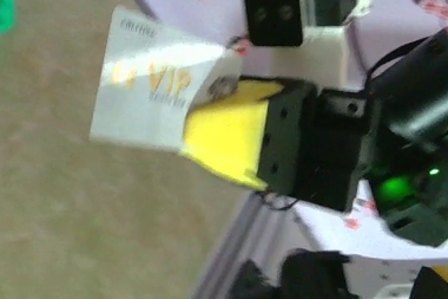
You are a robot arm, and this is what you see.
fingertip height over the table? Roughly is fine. 29 centimeters.
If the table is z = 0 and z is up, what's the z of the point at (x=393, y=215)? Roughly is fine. 26 centimeters.
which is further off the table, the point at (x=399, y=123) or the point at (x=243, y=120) The point at (x=399, y=123).
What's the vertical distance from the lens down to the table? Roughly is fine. 35 centimeters.
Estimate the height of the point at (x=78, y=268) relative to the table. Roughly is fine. 0 centimeters.
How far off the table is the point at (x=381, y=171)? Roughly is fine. 27 centimeters.
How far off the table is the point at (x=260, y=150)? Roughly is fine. 26 centimeters.
